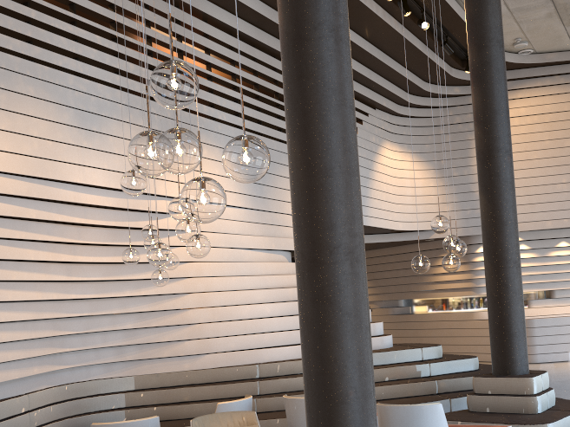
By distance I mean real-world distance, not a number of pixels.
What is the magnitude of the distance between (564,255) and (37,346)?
1181cm

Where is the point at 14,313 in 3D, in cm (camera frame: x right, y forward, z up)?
(-244, 694, -90)

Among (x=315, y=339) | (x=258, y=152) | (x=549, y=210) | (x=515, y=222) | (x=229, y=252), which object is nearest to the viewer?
(x=258, y=152)

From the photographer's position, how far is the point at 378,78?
13971 millimetres

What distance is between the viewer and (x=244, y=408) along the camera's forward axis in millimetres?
6964

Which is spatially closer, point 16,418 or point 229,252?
point 16,418

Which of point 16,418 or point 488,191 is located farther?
point 488,191

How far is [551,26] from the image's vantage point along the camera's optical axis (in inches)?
538

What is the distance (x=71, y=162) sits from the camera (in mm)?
7308

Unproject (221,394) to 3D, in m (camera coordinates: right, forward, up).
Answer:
(-0.73, 8.68, -2.08)

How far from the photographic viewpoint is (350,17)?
38.1 ft

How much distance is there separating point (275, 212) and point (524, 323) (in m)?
4.23

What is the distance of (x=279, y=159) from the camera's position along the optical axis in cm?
1108

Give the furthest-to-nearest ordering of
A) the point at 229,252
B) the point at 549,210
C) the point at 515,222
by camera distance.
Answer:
the point at 549,210 → the point at 229,252 → the point at 515,222

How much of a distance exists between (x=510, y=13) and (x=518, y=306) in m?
6.84

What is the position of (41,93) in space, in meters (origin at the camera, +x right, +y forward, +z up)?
(-2.19, 7.08, 1.07)

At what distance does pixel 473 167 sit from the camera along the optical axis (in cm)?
1577

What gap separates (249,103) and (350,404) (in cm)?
721

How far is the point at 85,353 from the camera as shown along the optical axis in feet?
27.2

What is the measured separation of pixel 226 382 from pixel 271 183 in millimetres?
3121

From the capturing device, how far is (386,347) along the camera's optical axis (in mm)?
9943

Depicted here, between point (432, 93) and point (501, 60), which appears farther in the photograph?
point (432, 93)

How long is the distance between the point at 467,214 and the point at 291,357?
25.1 ft
